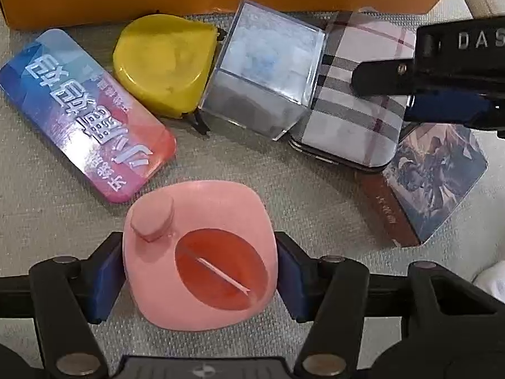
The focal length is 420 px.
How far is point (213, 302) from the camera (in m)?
0.12
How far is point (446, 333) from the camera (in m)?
0.06
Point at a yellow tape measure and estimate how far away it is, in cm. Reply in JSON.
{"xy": [164, 67], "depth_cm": 19.7}
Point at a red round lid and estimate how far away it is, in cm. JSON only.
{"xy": [201, 262], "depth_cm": 12.2}
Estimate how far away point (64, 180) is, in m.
0.20
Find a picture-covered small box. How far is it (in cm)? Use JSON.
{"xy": [425, 183], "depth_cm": 19.3}
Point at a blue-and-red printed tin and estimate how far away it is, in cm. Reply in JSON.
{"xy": [85, 118], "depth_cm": 17.8}
